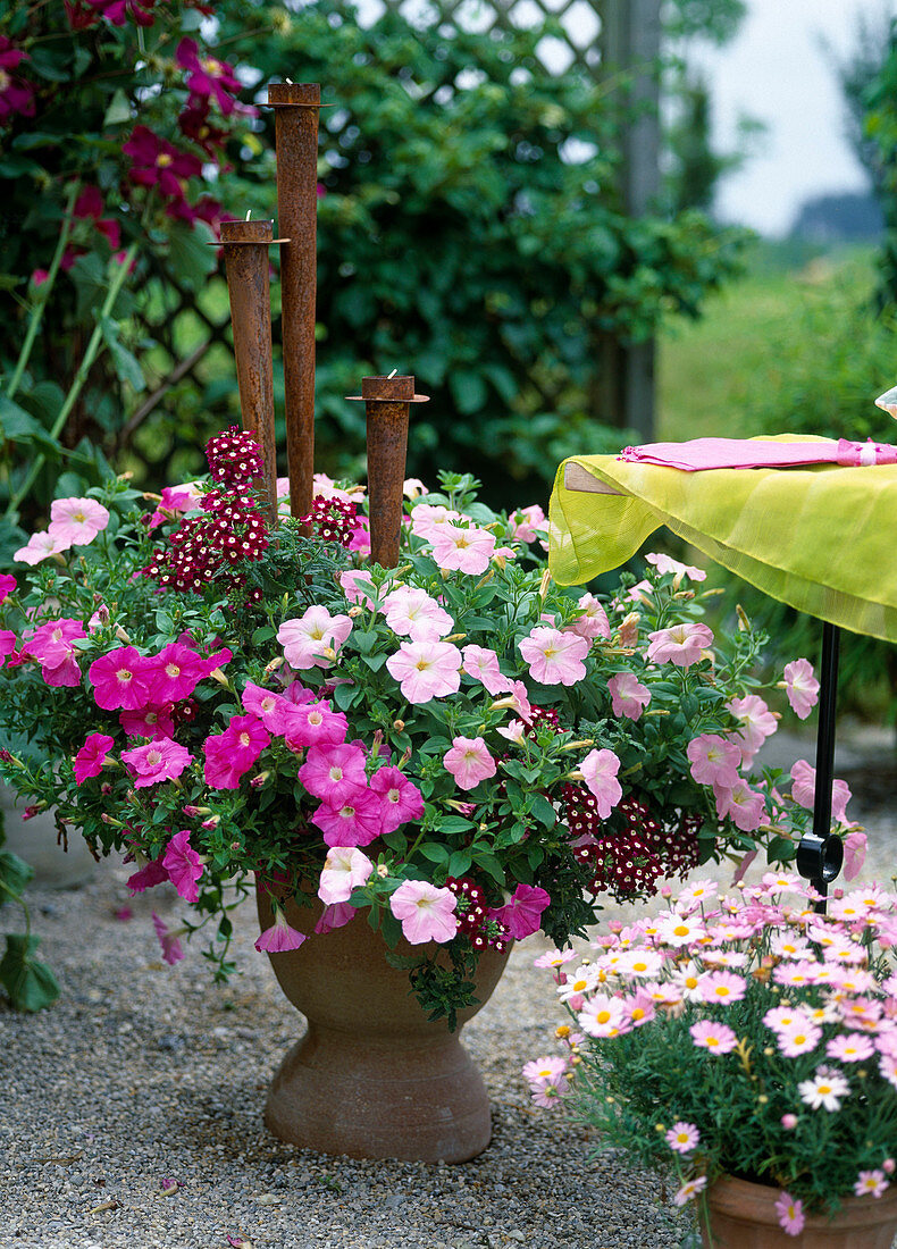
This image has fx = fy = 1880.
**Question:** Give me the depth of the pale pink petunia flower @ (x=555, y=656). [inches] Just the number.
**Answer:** 63.5

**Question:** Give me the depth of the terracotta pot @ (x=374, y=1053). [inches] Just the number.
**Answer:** 69.3

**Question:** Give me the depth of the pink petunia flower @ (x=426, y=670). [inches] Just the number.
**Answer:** 61.6

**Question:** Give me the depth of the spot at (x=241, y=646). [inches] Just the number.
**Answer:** 66.1

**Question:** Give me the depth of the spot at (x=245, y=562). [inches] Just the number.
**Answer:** 64.4

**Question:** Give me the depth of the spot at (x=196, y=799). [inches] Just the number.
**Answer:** 63.7

